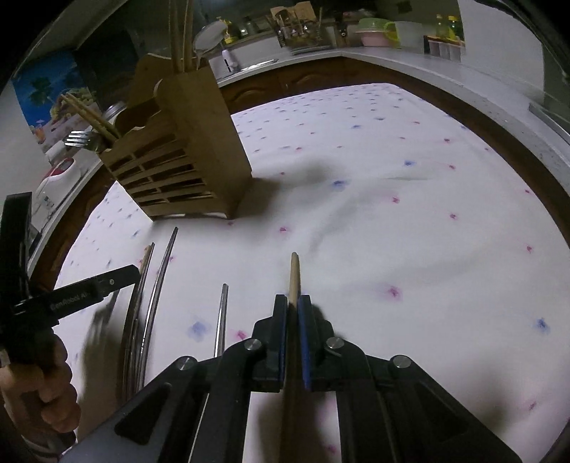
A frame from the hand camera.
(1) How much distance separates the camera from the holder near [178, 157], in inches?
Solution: 5.8
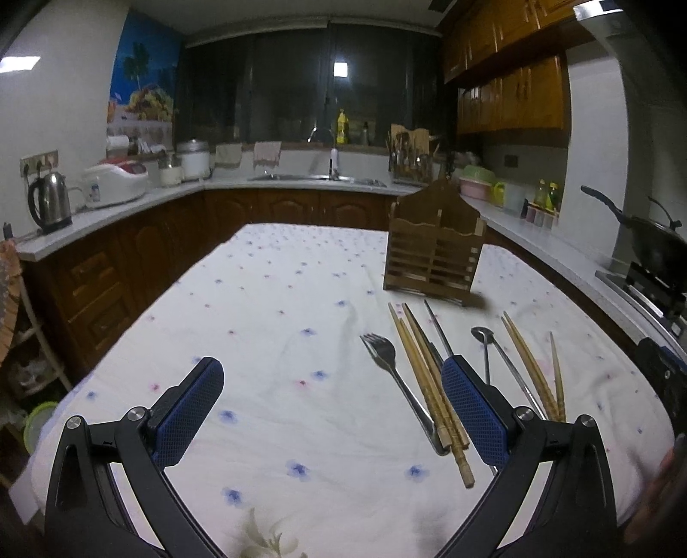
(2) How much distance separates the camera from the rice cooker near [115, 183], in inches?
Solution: 31.1
